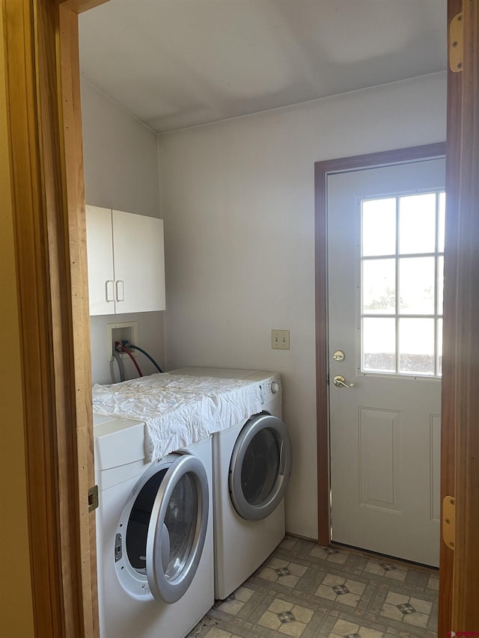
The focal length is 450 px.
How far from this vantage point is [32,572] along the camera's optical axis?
0.98 meters

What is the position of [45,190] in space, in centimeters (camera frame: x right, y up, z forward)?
(-39, 26, 91)

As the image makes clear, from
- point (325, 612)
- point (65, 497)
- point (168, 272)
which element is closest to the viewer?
point (65, 497)

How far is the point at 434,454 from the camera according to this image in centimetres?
216

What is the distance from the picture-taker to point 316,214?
7.72 feet

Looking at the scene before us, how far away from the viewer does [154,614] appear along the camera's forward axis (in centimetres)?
160

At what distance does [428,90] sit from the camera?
2.07 meters

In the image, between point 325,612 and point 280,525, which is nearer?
point 325,612

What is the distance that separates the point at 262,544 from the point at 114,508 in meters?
1.13

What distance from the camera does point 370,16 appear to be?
1.70m

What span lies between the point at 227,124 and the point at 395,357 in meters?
1.59

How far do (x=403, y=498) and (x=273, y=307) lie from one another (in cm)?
118

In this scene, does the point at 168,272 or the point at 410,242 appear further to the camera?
the point at 168,272

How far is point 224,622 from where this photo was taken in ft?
6.21

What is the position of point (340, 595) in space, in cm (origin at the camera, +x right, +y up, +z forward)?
(46, -126, 205)

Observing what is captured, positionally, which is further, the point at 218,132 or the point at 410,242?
the point at 218,132

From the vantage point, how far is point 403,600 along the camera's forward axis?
6.61ft

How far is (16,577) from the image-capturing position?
1.03 metres

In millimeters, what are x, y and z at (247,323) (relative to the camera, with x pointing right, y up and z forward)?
(45, -26, 2596)

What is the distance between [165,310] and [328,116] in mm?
1444

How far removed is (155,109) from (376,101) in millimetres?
1181

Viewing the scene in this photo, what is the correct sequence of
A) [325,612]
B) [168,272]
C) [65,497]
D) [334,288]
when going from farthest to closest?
[168,272] > [334,288] > [325,612] > [65,497]

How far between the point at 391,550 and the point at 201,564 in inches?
40.8
